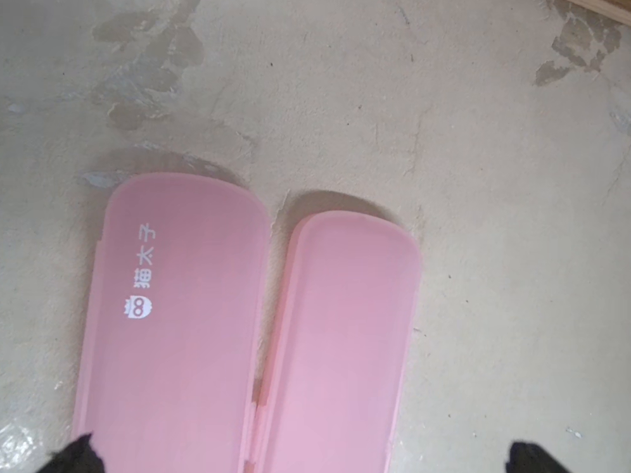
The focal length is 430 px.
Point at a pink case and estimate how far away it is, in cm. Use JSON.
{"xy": [182, 253], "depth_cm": 18.8}
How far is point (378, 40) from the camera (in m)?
0.24
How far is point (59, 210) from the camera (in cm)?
19.0
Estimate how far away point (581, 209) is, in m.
0.30
